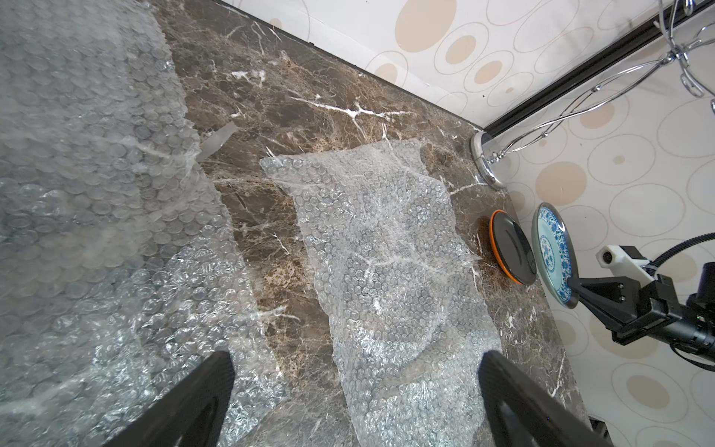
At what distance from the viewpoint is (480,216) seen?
0.530 metres

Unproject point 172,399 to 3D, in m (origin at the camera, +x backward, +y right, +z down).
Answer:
(-0.070, -0.051, 0.046)

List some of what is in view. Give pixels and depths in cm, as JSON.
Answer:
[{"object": "orange-rimmed plate", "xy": [510, 251], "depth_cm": 52.6}]

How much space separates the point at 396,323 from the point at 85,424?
0.265 m

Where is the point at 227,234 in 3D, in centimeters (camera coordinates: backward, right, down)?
(-21.6, -11.0, 0.9)

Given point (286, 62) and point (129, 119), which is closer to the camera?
point (129, 119)

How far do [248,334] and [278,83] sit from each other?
0.909 feet

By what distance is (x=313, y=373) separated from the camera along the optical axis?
23.5 centimetres

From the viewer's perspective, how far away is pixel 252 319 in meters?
0.216

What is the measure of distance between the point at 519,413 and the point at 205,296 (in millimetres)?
212

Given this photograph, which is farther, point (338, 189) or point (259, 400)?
point (338, 189)

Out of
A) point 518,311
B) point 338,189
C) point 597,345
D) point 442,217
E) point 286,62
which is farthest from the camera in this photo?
point 597,345

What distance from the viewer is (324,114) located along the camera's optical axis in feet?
1.153

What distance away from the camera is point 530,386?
0.074 meters

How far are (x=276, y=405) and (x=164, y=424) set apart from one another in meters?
0.175

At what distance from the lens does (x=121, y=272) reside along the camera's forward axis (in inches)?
7.04

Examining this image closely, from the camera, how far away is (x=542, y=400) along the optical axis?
0.069m

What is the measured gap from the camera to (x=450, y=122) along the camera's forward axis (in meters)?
0.585
